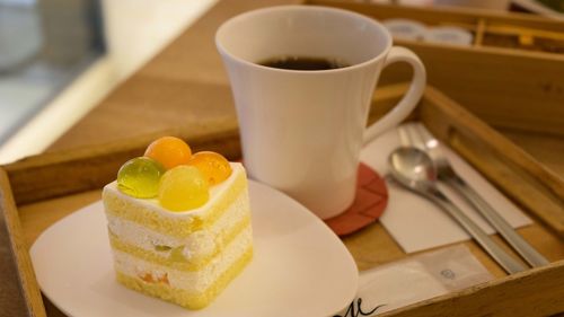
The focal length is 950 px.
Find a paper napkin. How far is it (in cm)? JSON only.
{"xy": [426, 214], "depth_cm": 48.3}
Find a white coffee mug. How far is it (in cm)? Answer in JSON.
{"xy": [306, 100], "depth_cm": 44.0}
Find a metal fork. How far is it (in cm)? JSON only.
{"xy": [466, 191], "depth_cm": 49.4}
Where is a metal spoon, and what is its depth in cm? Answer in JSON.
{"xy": [425, 186], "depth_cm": 49.8}
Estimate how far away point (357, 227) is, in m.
0.468
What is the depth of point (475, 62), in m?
0.562
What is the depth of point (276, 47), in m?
0.496
